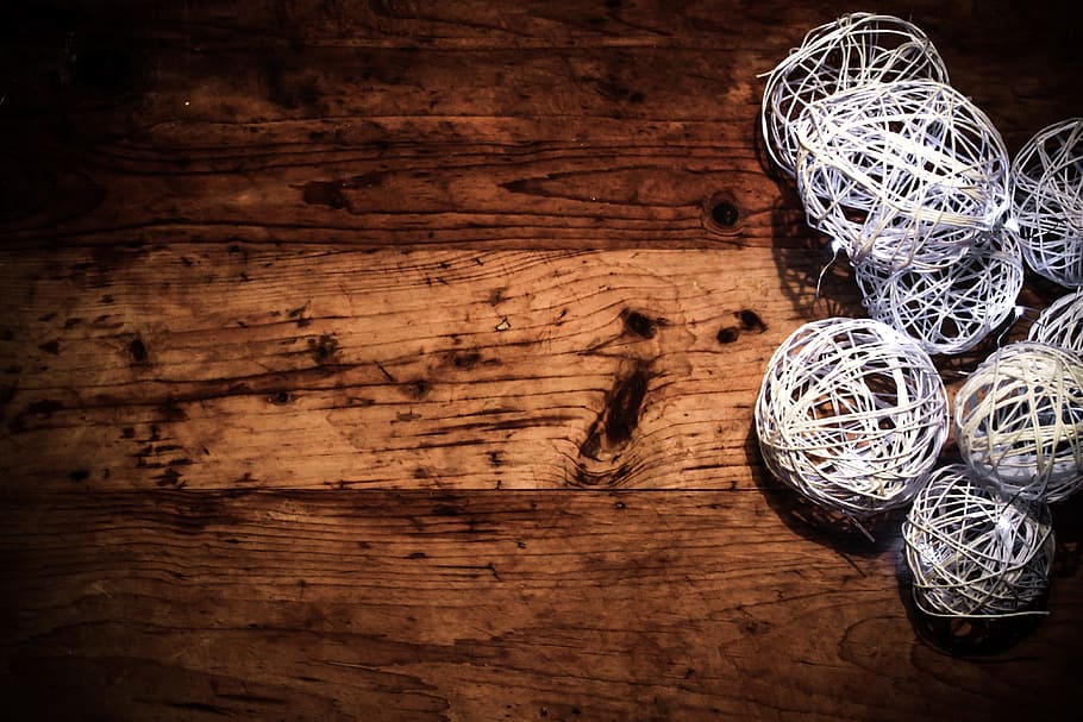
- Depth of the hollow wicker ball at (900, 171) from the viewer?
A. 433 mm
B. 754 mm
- A
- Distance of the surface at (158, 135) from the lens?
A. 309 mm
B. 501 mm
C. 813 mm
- B
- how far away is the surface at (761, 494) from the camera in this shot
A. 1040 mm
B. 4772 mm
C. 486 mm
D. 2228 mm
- C
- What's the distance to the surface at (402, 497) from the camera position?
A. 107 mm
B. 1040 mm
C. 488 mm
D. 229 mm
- C
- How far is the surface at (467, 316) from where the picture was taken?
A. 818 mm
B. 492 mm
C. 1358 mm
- B
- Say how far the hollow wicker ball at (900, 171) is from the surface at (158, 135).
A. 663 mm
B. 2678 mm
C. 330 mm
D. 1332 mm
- C
